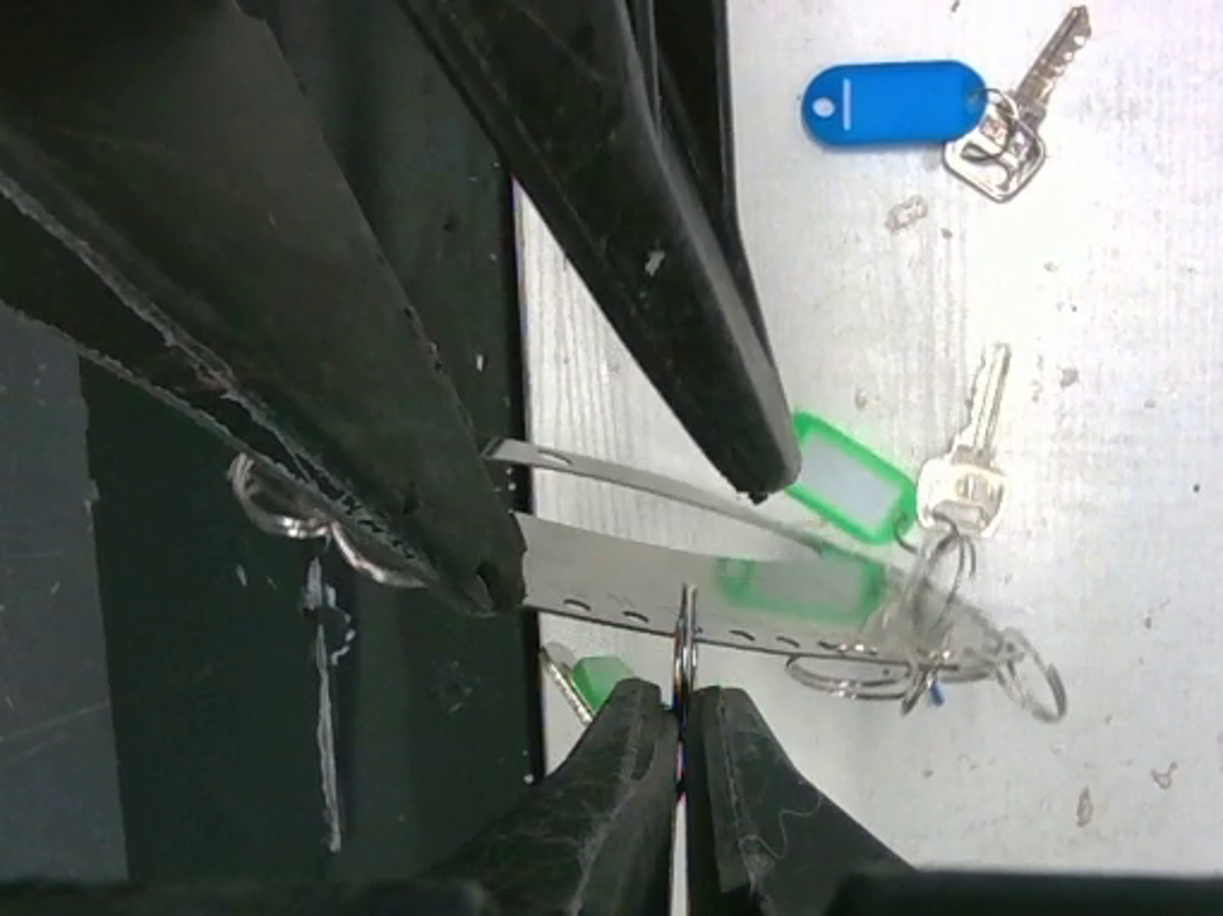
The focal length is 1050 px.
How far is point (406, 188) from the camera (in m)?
0.297
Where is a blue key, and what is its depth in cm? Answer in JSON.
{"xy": [907, 101], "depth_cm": 27.8}
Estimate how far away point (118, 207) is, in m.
0.077
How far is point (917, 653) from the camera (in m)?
0.289
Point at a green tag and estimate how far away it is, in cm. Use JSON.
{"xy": [852, 485], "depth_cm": 29.3}
